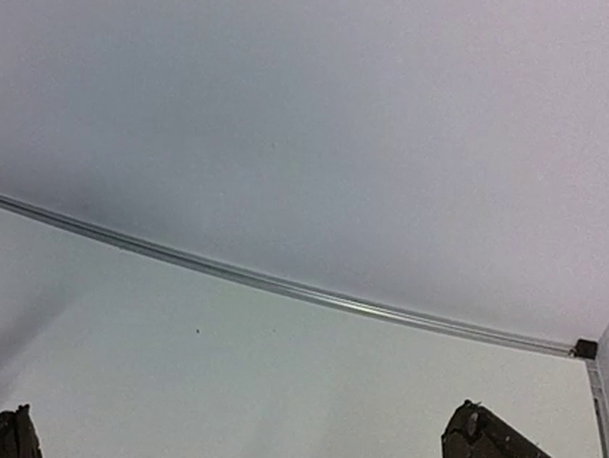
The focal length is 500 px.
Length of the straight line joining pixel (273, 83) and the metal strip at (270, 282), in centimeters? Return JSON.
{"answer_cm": 25.5}
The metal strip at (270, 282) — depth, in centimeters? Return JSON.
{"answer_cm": 65.1}
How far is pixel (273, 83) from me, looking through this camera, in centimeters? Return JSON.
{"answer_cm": 54.3}
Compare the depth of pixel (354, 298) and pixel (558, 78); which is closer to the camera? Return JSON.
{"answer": "pixel (558, 78)"}
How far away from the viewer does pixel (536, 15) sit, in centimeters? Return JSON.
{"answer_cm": 43.7}
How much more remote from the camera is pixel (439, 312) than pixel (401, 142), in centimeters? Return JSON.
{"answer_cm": 9.7}
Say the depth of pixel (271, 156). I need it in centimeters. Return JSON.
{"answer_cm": 58.8}
